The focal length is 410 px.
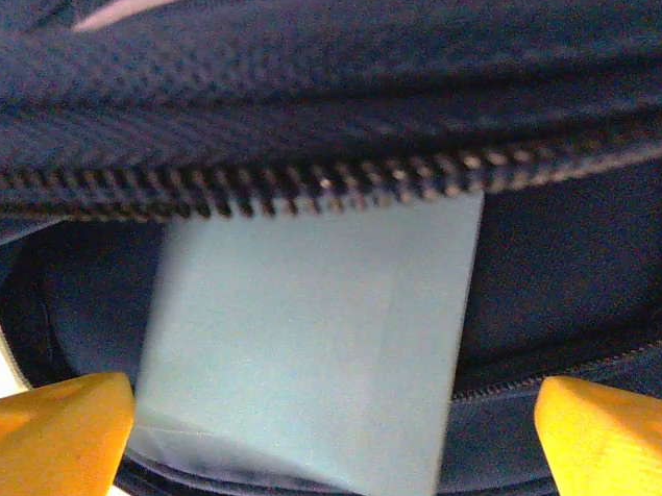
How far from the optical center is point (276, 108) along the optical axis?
0.218 ft

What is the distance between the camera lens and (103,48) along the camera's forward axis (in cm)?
6.8

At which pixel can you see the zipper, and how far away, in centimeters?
[310,183], 6.7 centimeters

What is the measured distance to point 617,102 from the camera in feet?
0.21

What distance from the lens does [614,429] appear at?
7.0 cm

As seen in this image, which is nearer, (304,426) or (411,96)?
(411,96)

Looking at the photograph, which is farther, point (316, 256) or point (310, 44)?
point (316, 256)

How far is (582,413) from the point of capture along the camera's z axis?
7.8 centimetres

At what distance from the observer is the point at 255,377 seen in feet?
0.33

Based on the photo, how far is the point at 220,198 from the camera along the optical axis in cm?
6.8

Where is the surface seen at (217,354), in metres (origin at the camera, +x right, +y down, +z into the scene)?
(-0.028, 0.027, 0.102)

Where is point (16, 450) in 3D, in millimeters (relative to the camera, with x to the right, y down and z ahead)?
(-48, 31, 61)

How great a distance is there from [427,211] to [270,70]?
2.02 inches

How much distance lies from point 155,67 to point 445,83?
0.05 m

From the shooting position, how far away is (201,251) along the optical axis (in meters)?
0.10

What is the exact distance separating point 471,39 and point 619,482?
78mm

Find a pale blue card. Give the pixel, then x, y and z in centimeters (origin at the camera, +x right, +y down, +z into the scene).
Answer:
(310, 343), at (-0.5, 2.3, 10.0)
